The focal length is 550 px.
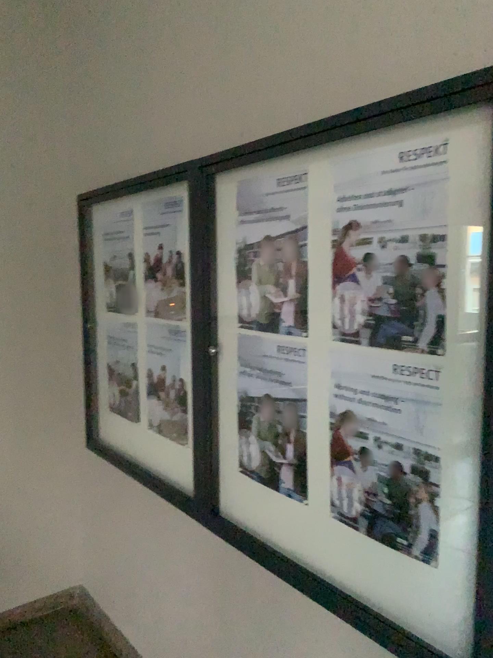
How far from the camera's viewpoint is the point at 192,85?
5.60 feet

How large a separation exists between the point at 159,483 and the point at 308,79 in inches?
58.1

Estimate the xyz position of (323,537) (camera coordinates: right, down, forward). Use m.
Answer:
(0.19, 0.53, 1.35)

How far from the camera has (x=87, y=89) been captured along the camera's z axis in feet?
7.77

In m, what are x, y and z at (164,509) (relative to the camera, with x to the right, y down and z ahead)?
(-0.30, 0.70, 2.05)

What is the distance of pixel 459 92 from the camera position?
930 mm

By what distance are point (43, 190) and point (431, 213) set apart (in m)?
2.02

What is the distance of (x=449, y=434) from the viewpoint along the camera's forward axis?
1.06 m

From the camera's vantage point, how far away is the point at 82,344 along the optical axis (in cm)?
255

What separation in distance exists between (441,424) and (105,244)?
165 centimetres

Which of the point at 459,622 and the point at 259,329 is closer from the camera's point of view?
the point at 459,622

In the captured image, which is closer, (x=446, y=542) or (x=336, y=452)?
(x=446, y=542)

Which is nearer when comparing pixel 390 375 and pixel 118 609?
pixel 390 375

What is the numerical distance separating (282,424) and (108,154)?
142 cm

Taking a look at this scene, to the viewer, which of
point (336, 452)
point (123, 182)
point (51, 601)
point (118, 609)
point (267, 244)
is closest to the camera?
point (336, 452)

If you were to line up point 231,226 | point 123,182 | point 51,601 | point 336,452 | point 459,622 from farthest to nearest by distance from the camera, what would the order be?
point 51,601 → point 123,182 → point 231,226 → point 336,452 → point 459,622

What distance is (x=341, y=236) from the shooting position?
125cm

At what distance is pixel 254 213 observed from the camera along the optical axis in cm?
151

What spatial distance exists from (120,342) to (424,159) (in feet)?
4.96

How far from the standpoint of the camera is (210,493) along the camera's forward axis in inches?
68.5

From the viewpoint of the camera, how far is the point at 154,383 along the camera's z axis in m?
2.03

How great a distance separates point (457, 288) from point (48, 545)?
8.00 ft

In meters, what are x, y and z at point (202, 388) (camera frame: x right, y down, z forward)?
(-0.14, 0.21, 1.76)
